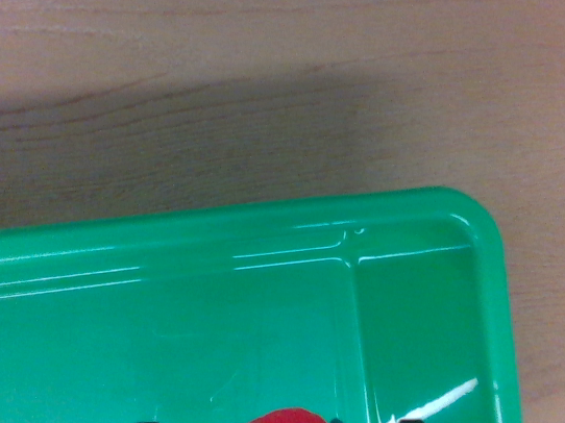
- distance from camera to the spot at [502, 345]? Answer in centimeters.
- 23.7cm
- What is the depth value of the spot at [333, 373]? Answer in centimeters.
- 35.7cm
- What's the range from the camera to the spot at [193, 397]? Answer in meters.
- 0.349m
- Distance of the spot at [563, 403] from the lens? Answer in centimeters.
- 38.1cm
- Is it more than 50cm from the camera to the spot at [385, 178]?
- no
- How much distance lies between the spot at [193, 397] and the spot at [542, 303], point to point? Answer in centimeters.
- 21.0cm
